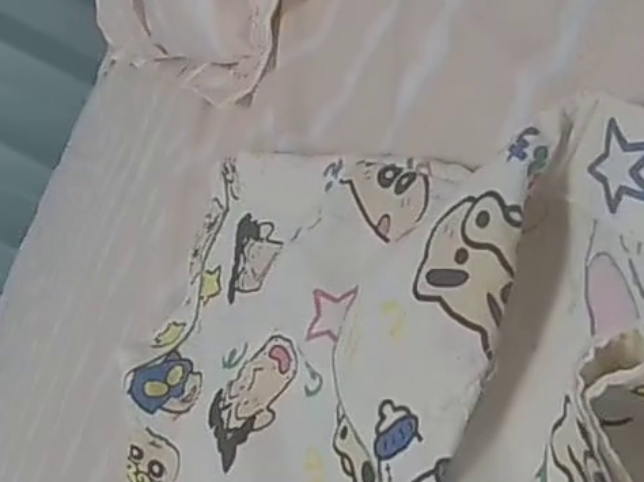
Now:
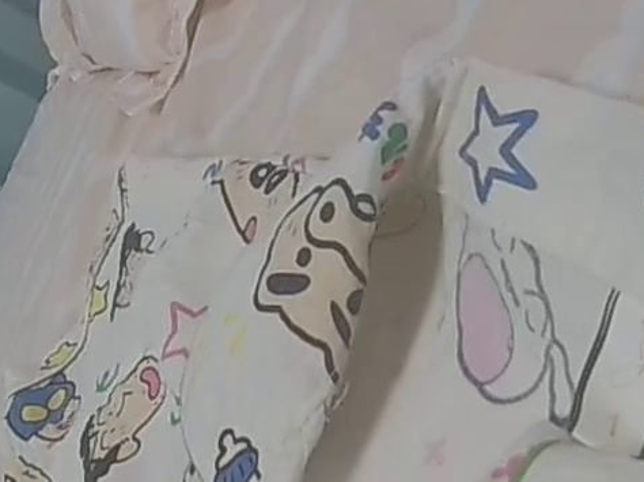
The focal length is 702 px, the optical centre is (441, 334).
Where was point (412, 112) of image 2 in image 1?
[552, 136]
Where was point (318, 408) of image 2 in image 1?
[475, 380]
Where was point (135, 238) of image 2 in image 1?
[251, 228]
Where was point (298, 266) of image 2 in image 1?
[456, 263]
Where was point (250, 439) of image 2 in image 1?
[410, 407]
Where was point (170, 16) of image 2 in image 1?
[251, 13]
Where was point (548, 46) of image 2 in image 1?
out of view
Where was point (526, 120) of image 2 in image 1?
out of view
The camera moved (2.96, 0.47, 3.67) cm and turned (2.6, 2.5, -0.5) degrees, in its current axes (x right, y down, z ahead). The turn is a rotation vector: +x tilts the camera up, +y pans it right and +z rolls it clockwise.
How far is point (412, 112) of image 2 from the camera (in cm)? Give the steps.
In image 1: (552, 136)
Lens distortion: small
With the camera's turn undone = (552, 136) rotated by (-2.6, -2.5, 0.5) degrees = (521, 172)
Disparity in x = 521 − 412 = 109 px
Pixels from centre = 521 − 441 = 80 px
Depth = (focal length × move right − pixels from centre × move ahead) ÷ disparity = (702 × 2.96 − 80 × 3.67) ÷ 109 = (2077.92 − 293.6) ÷ 109 = 1784.32 ÷ 109 = 16.4 cm
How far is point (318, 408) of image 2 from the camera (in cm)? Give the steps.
In image 1: (475, 380)
Lens distortion: small
With the camera's turn undone = (475, 380) rotated by (-2.6, -2.5, 0.5) degrees = (444, 412)
Disparity in x = 444 − 318 = 126 px
Pixels from centre = 444 − 441 = 3 px
Depth = (focal length × move right − pixels from centre × move ahead) ÷ disparity = (702 × 2.96 − 3 × 3.67) ÷ 126 = (2077.92 − 11.01) ÷ 126 = 2066.91 ÷ 126 = 16.4 cm
